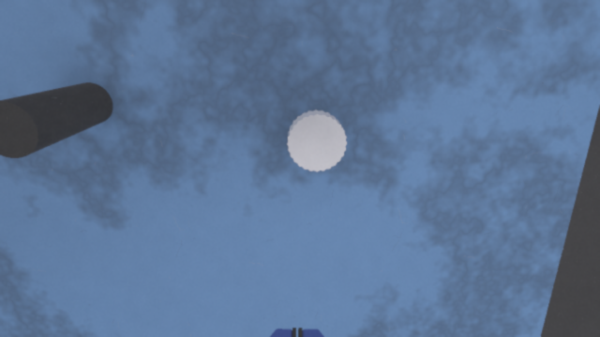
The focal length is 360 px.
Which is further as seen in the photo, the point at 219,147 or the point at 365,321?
the point at 365,321

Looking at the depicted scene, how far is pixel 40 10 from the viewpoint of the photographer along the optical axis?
0.830ft

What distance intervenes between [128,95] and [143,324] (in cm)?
21.6

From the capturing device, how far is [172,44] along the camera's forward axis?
26.2 centimetres

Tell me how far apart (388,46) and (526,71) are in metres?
0.108

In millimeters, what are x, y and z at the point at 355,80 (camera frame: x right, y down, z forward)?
(42, -66, 274)

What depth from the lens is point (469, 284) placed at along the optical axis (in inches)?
13.34

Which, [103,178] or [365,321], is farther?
[365,321]

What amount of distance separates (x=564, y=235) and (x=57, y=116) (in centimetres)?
40.3

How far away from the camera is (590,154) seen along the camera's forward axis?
4.027 feet

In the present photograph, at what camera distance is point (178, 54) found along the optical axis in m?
0.265

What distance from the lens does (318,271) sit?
0.330 m

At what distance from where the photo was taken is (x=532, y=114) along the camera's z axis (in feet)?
0.939

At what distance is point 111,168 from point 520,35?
1.079ft

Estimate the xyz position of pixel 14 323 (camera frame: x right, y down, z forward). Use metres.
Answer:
(-0.267, 0.145, 0.341)

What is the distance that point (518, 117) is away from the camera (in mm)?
287

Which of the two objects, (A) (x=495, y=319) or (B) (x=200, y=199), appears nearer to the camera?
(B) (x=200, y=199)

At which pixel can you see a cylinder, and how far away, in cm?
(51, 117), 20.5 cm

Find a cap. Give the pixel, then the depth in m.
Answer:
(316, 140), 0.272 m
